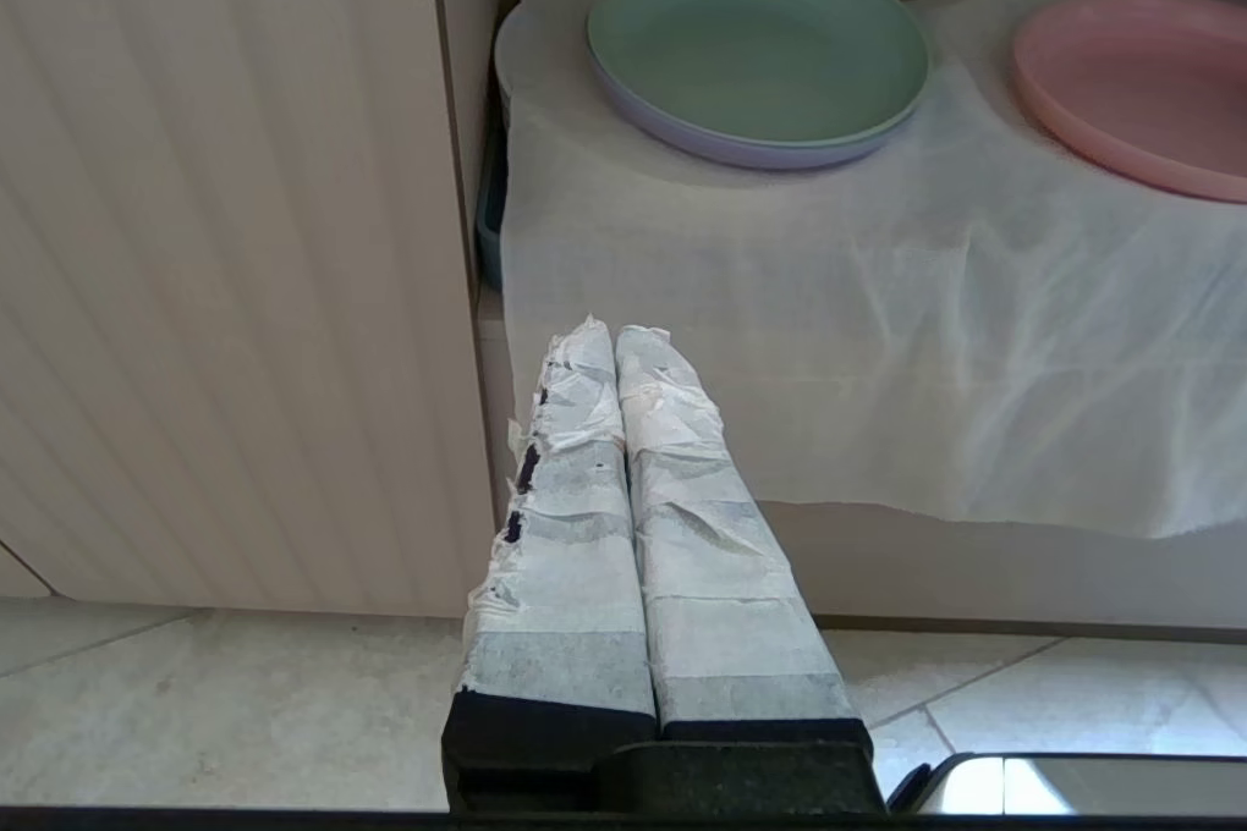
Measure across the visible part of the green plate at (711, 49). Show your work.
Physical size ≈ 19.9 cm
Edges: (592, 49), (927, 49)
Size in pixels = 927 - 592 = 335 px
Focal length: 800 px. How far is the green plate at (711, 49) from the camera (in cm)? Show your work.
Distance from the camera = focal length * physical size / size in pixels = 800 * 19.9 / 335 = 47.5 cm
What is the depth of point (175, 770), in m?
0.696
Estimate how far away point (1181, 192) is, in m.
0.410
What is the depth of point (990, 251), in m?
0.414
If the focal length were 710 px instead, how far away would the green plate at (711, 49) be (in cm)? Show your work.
Distance from the camera = focal length * physical size / size in pixels = 710 * 19.9 / 335 = 42.2 cm
